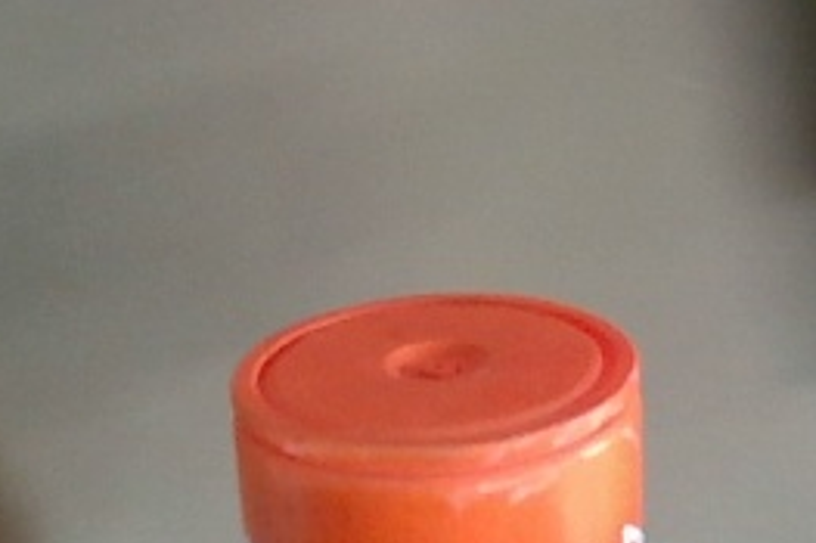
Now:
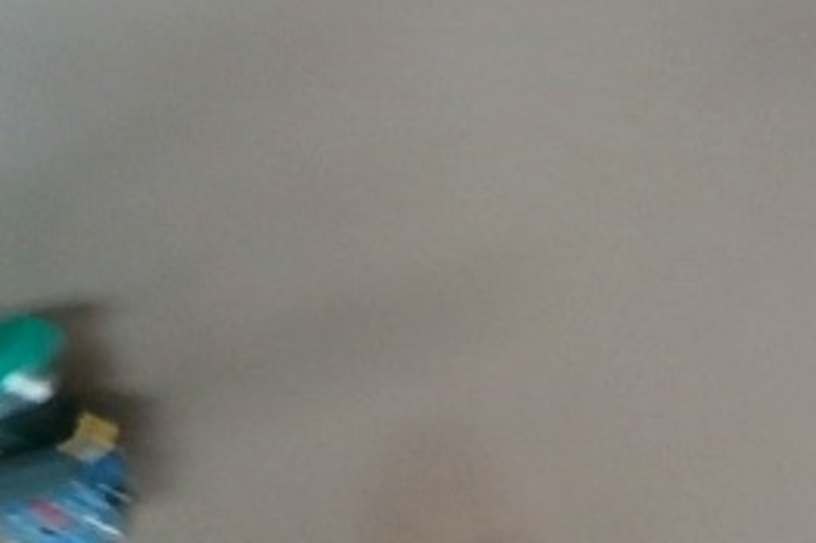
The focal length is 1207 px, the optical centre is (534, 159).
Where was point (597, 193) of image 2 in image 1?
[23, 19]
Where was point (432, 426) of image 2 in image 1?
out of view
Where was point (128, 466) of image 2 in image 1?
out of view
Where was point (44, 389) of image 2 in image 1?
out of view
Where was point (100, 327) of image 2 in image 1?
out of view
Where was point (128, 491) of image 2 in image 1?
out of view
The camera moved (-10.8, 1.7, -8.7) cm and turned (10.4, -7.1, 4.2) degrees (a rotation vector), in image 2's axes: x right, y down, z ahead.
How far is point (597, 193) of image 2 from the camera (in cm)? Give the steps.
Match in image 1: (23, 19)
Lens distortion: small
With the camera's turn undone = (23, 19) rotated by (-10.4, 7.1, -4.2) degrees = (192, 271)
Disparity in x = 192 - 597 = -405 px
Pixels from centre = 192 - 534 = -342 px
Depth = (focal length · move right - pixels from centre · move ahead) / disparity = (1207 · (-10.8) - (-342) · (-8.7)) / (-405) = (-13035.6 - 2975.4) / (-405) = -16011 / (-405) = 39.5 cm
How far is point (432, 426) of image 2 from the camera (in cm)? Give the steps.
Match in image 1: out of view, so can't triangulate
Estimated depth ≈ 41.7 cm
